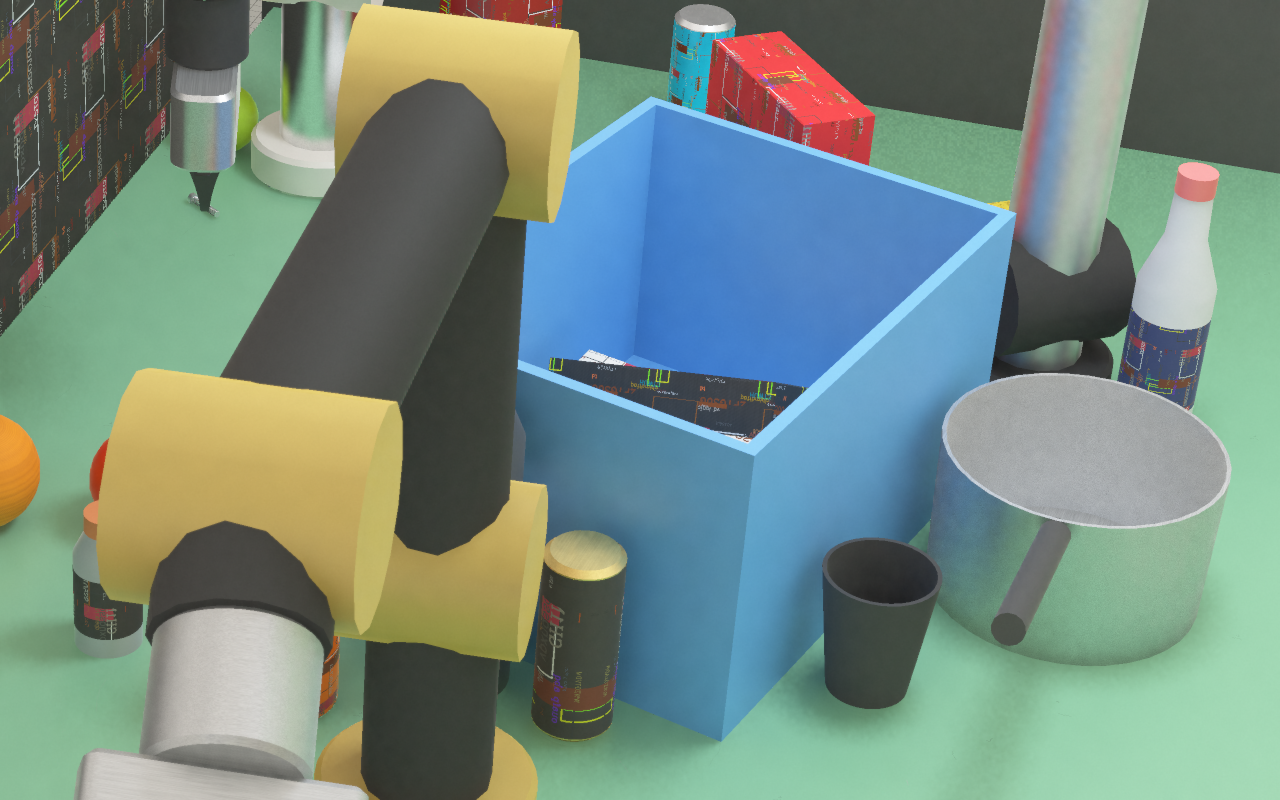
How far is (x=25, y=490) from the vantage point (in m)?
2.07

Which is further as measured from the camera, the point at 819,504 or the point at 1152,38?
the point at 1152,38

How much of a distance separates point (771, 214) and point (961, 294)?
20.3cm

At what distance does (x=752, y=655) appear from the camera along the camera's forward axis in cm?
195.2

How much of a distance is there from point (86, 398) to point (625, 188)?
1.416 ft

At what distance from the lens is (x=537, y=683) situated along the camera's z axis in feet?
6.33

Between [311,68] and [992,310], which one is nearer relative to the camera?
[992,310]

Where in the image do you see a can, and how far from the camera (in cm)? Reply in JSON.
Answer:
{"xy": [578, 635], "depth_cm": 189.2}

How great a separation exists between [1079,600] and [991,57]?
841 millimetres

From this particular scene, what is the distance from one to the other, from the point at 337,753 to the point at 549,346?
463 millimetres

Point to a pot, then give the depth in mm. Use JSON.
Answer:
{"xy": [1085, 478], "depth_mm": 2202}

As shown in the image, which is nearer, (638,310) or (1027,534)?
(1027,534)

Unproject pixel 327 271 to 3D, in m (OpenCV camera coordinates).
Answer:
(-0.147, -0.060, 1.413)

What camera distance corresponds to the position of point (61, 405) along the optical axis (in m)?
2.24

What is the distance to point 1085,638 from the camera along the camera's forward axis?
6.706 feet

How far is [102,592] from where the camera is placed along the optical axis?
1.95 meters

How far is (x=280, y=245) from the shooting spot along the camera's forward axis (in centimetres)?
247.4

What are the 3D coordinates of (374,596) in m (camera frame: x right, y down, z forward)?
(-0.119, 0.088, 1.351)

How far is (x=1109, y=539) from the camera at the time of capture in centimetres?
200.0
